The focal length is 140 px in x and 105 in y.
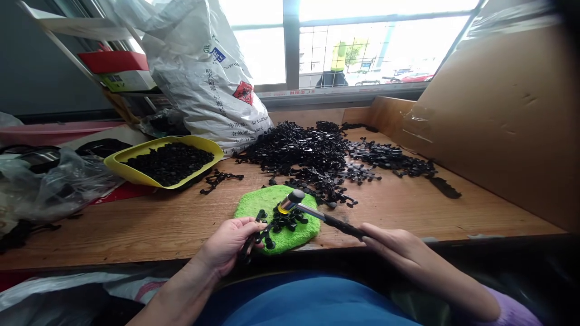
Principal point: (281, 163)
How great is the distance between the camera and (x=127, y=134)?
60.4 cm

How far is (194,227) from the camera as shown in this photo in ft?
1.06

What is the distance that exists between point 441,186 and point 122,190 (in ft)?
3.08

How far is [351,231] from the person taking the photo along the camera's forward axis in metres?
0.22

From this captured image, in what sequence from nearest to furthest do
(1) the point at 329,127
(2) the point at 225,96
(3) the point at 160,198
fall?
1. (3) the point at 160,198
2. (2) the point at 225,96
3. (1) the point at 329,127

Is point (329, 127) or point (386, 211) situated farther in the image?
point (329, 127)

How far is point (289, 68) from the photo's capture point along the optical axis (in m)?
0.68

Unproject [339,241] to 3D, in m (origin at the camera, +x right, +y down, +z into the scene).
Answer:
(0.112, 0.200, 0.275)

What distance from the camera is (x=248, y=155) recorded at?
22.44 inches

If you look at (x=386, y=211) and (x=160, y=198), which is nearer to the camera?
(x=386, y=211)

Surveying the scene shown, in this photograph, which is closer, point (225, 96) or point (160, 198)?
point (160, 198)

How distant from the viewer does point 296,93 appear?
0.75 m

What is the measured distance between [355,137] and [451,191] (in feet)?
1.43

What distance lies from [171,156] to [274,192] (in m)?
0.41

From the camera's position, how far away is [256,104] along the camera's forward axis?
578 mm

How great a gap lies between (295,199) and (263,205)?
143 mm

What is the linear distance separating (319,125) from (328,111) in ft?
0.63

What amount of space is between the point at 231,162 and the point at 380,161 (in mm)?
531

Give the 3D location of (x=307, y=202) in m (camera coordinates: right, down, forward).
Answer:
(0.061, 0.118, 0.329)

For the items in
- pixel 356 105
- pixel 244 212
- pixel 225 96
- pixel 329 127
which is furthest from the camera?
pixel 356 105

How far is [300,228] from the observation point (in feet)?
0.90

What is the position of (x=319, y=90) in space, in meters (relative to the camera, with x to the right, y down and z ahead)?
(0.204, -0.514, 0.749)

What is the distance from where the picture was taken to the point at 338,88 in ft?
2.45
